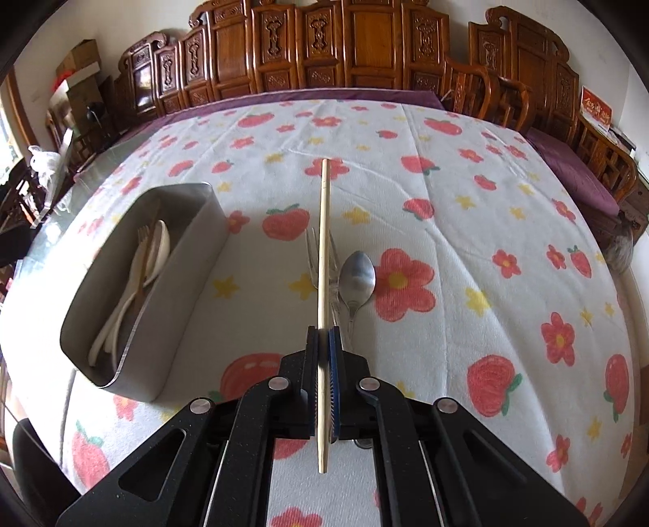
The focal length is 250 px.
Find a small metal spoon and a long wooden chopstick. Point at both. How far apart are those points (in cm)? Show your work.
Small metal spoon: pixel (357, 282), depth ≈ 19.5 cm
Long wooden chopstick: pixel (323, 419), depth ≈ 11.7 cm
Gap in the image plane ≈ 7.5 cm
Depth gap = 19.5 - 11.7 = 7.8 cm
Distance = √(gap in the image plane² + depth gap²) = √(7.5² + 7.8²) = 10.8 cm
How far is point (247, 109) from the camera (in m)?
0.500
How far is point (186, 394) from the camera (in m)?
0.158
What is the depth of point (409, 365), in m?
0.163
